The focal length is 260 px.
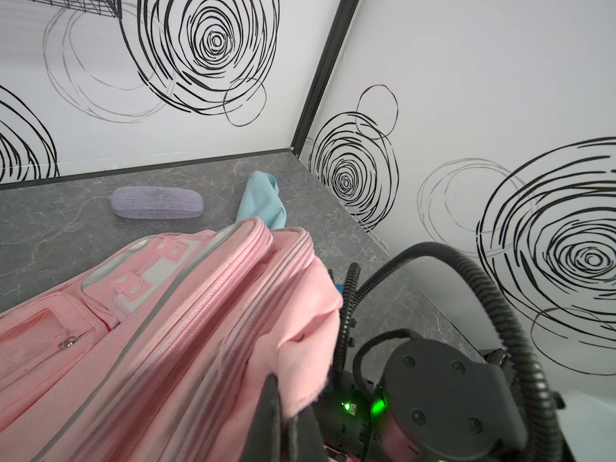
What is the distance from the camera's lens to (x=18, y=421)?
0.704ft

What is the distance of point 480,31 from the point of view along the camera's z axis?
19.79 inches

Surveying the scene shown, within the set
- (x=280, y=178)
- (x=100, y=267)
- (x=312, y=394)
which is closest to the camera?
(x=312, y=394)

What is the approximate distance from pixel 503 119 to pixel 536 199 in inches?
5.77

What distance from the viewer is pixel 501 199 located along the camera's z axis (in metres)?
0.54

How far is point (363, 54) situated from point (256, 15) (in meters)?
0.27

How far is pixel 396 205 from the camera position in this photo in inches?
27.24

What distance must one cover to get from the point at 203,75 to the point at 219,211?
27.5 cm

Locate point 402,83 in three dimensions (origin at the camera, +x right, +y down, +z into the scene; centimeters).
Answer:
(20.9, -30.9, 61.5)

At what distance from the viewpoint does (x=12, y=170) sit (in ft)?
1.41

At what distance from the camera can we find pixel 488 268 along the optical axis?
0.58 metres

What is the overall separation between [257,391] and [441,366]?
4.34 inches

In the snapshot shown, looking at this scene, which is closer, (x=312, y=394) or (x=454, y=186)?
(x=312, y=394)

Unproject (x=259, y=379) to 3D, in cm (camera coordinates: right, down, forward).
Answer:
(-2.0, 5.7, 10.5)

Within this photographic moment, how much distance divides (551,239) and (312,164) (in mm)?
594

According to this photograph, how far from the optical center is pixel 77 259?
0.38 metres

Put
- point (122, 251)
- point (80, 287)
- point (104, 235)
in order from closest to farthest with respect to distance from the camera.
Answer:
point (80, 287) < point (122, 251) < point (104, 235)

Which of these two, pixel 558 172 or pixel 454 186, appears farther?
pixel 454 186

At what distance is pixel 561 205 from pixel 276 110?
0.64 meters

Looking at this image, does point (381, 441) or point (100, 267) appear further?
point (100, 267)

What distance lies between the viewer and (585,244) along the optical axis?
0.48 meters

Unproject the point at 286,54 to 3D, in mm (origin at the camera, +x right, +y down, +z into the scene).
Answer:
(-56, -402, 644)

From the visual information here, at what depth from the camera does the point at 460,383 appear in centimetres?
15.1
